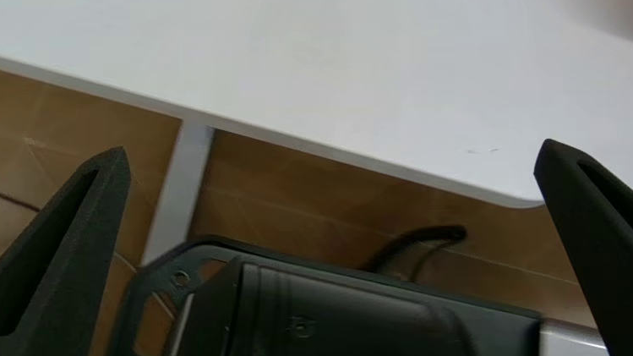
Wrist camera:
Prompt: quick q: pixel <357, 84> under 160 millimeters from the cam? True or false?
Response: false

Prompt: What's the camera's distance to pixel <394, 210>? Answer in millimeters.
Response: The camera is 1025 millimeters from pixel <394, 210>.

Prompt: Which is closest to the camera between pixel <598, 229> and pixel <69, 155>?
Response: Pixel <598, 229> is in front.

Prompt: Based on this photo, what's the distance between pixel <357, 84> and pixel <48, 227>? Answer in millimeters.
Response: Best guess: 264 millimeters.

